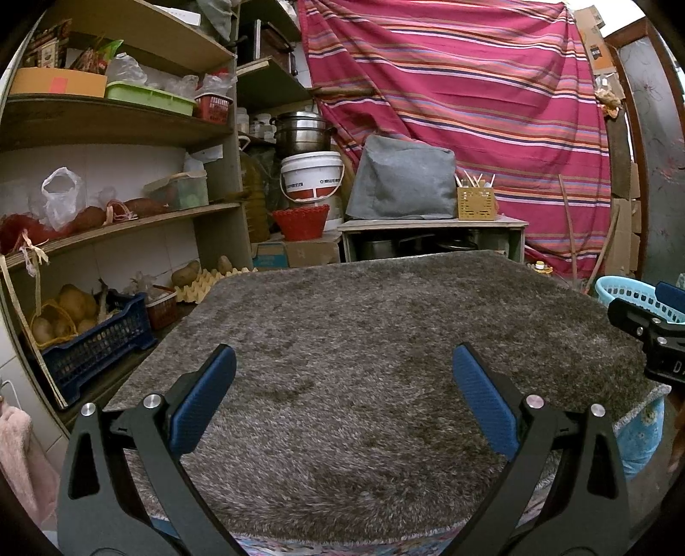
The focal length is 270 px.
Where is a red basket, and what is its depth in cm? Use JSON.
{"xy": [303, 223], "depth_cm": 99.8}
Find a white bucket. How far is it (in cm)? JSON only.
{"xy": [310, 176], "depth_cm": 113.0}
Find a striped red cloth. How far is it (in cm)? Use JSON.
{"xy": [491, 81], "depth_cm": 96.9}
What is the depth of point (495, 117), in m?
1.067
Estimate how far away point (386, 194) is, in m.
1.081
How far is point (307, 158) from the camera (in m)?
1.104
